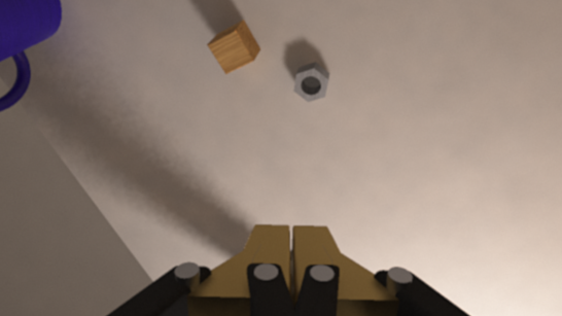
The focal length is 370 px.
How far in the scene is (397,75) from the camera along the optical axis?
0.291m

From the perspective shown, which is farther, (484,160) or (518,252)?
(518,252)

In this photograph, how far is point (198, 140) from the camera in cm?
36.3

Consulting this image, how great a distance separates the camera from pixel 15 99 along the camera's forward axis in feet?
1.008

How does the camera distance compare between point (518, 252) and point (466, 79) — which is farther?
point (518, 252)

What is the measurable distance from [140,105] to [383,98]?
0.219 meters

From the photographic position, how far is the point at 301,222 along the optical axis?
40.5 centimetres

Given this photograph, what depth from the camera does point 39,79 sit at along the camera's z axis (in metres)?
0.352

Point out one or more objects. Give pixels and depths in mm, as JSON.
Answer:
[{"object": "nut", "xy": [311, 91], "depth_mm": 305}, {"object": "block", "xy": [235, 47], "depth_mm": 273}, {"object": "mug", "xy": [2, 25], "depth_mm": 255}]

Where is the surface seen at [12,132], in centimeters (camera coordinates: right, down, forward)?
(-103.3, -10.0, 145.9)

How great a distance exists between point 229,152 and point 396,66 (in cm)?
17.3

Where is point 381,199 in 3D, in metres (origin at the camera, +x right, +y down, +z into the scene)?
(0.099, 0.040, 0.367)

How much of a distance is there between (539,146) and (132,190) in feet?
1.308

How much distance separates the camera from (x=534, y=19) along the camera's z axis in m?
0.252

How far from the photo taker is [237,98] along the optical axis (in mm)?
328

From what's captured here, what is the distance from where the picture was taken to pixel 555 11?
0.247 m

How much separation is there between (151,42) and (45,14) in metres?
0.079
